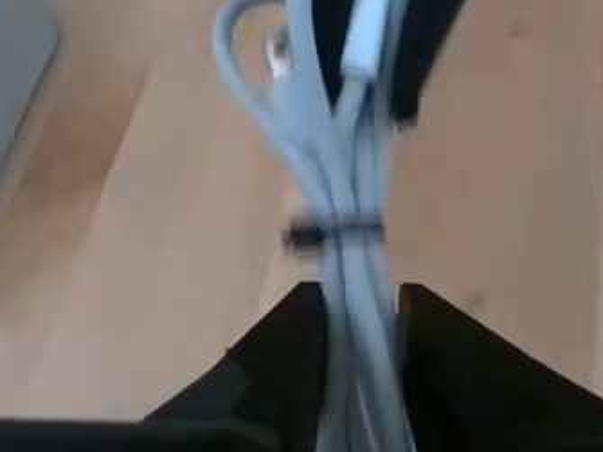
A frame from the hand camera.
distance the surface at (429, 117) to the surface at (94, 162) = 0.18 metres
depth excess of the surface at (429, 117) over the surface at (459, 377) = 0.22 metres
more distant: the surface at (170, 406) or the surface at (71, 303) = the surface at (71, 303)
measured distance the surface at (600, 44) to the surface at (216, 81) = 0.21 metres
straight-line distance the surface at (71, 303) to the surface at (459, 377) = 0.25 metres
